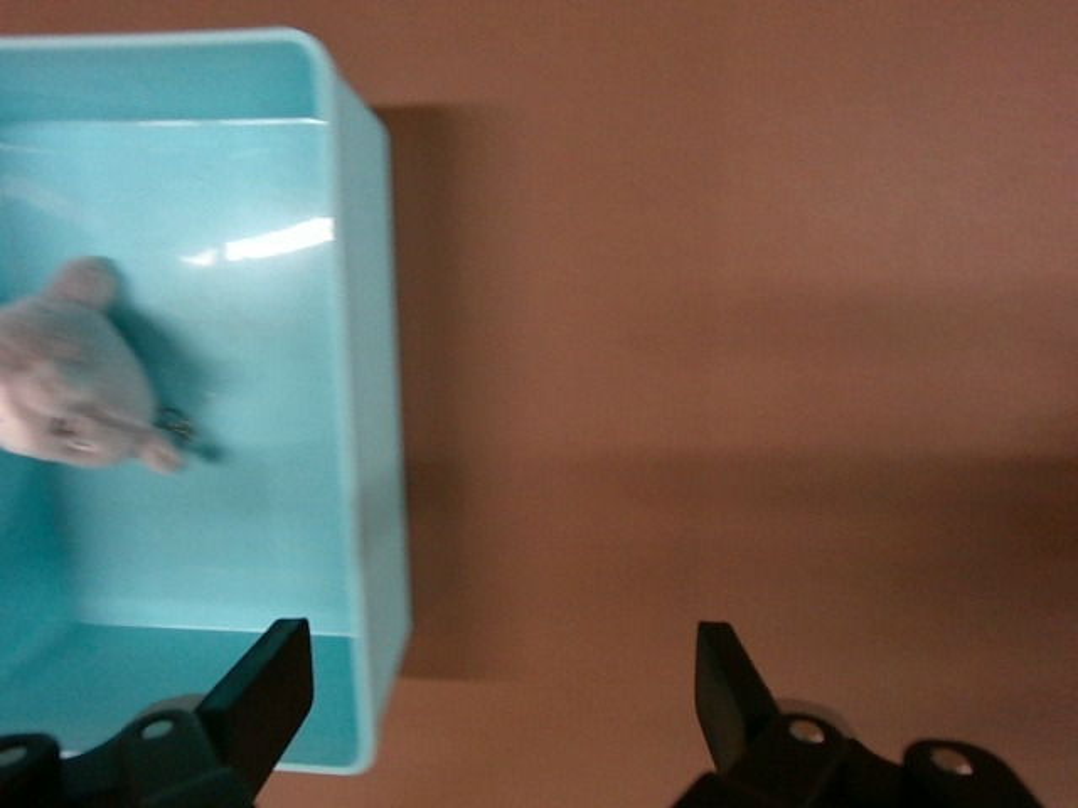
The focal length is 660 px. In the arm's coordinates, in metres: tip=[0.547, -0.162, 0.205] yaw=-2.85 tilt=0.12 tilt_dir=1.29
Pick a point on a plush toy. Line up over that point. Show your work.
Plush toy: at (76, 394)
Spot straight below the gripper: (549, 452)
Offset right in the picture ≈ -0.212 m
Offset up in the picture ≈ 0.048 m
Picture right, in the arm's axes = (cos(yaw), sin(yaw)) = (cos(-2.85), sin(-2.85)) = (-0.958, -0.287)
Picture up, in the arm's axes = (-sin(yaw), cos(yaw)) = (0.287, -0.958)
Move = offset right × picture right + offset up × picture up = -0.212 × (-0.958, -0.287) + 0.048 × (0.287, -0.958) = (0.217, 0.015) m
Target = tip + move = (0.547, -0.162) + (0.217, 0.015) = (0.764, -0.147) m
Length of the move = √(0.217² + 0.015²) = 0.218 m
Already lined up (within 0.02 m)? 0.218 ≥ 0.02, so no
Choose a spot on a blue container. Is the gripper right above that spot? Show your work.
Blue container: at (214, 164)
Spot straight below the gripper: (549, 452)
Offset right in the picture ≈ -0.175 m
Offset up in the picture ≈ 0.160 m
Picture right, in the arm's axes = (cos(yaw), sin(yaw)) = (cos(-2.85), sin(-2.85)) = (-0.958, -0.287)
Picture up, in the arm's axes = (-sin(yaw), cos(yaw)) = (0.287, -0.958)
Move = offset right × picture right + offset up × picture up = -0.175 × (-0.958, -0.287) + 0.160 × (0.287, -0.958) = (0.214, -0.103) m
Target = tip + move = (0.547, -0.162) + (0.214, -0.103) = (0.761, -0.265) m
Length of the move = √(0.214² + (-0.103)²) = 0.237 m
Lined up (within 0.02 m)? 0.237 ≥ 0.02, so no
